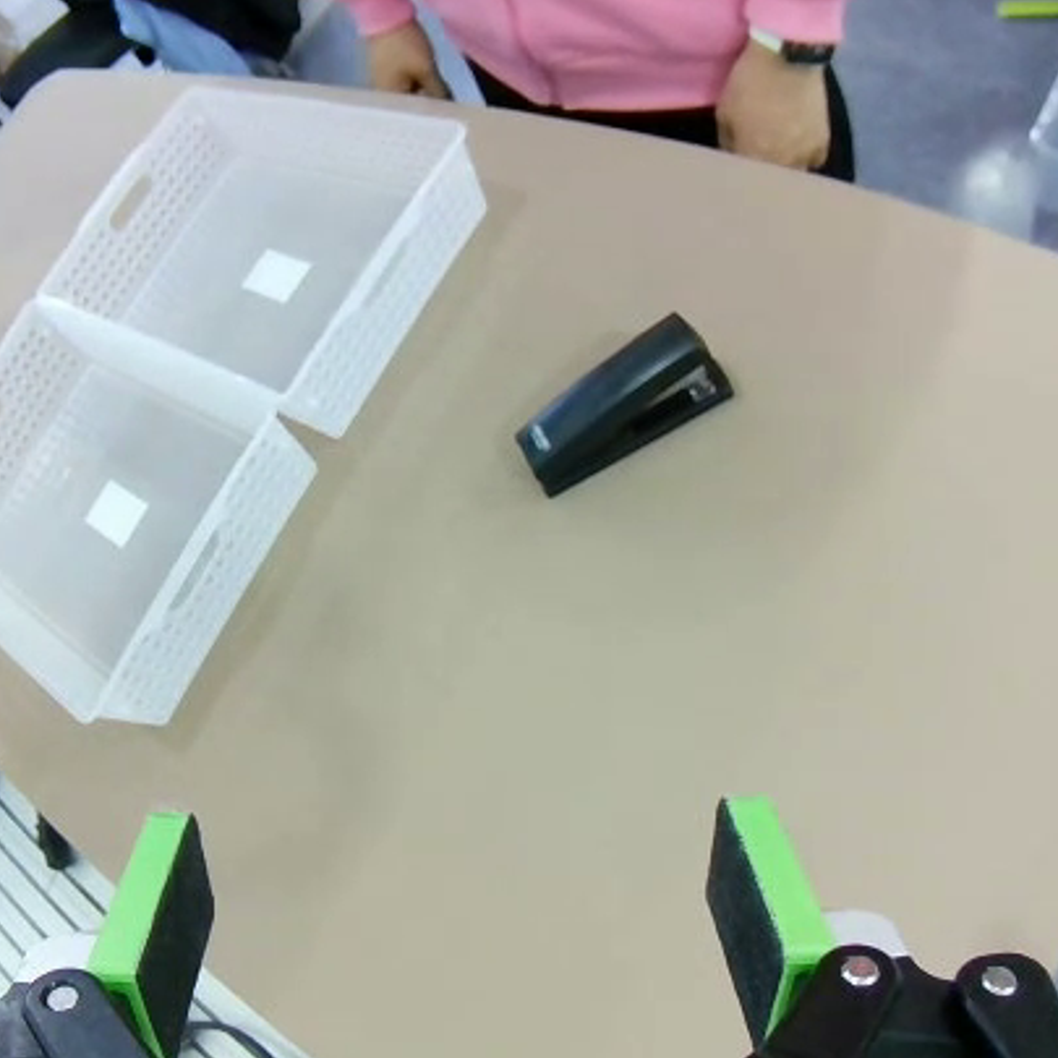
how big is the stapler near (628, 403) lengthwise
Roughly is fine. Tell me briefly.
From one end to the other, the stapler near (628, 403) is roughly 11 centimeters.
